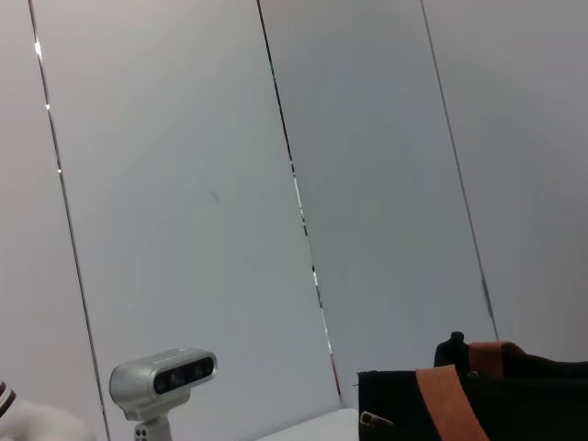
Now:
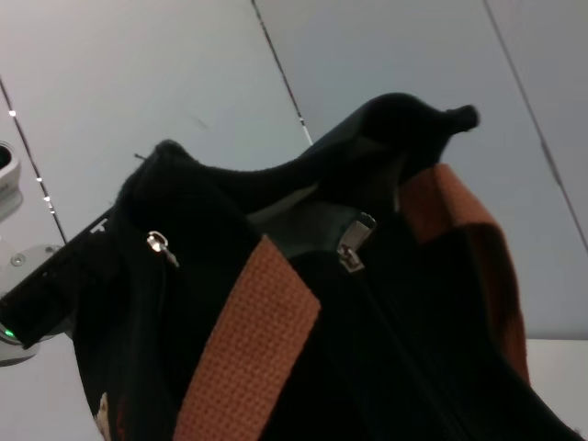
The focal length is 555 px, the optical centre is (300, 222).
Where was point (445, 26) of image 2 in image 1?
[423, 169]
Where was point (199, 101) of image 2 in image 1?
[215, 177]
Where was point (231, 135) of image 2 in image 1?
[237, 209]
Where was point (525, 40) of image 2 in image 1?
[479, 200]
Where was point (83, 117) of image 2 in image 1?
[115, 177]
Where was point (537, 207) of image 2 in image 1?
[473, 329]
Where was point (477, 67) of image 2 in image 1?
[442, 208]
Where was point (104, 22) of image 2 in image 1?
[148, 100]
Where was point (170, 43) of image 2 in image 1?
[200, 125]
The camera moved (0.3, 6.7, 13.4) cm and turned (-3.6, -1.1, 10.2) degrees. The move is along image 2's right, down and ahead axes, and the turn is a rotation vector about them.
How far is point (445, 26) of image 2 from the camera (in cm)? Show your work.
In image 1: (423, 169)
Lens distortion: small
With the camera's turn undone = (423, 169) rotated by (3.6, 1.1, -10.2) degrees = (421, 111)
Parallax in y = 111 - 26 = 85 px
Pixels from centre = 111 - 222 = -111 px
Depth = (focal length * move down - pixels from centre * move ahead) / parallax = (555 * 6.7 - (-111) * 13.4) / 85 = (3718.5 - (-1487.4)) / 85 = 5205.9 / 85 = 61.2 cm
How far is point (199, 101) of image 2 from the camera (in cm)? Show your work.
In image 1: (215, 177)
Lens distortion: small
With the camera's turn undone = (215, 177) rotated by (3.6, 1.1, -10.2) degrees = (216, 157)
Parallax in y = 157 - 101 = 56 px
Pixels from centre = 157 - 222 = -65 px
Depth = (focal length * move down - pixels from centre * move ahead) / parallax = (555 * 6.7 - (-65) * 13.4) / 56 = (3718.5 - (-871)) / 56 = 4589.5 / 56 = 82.0 cm
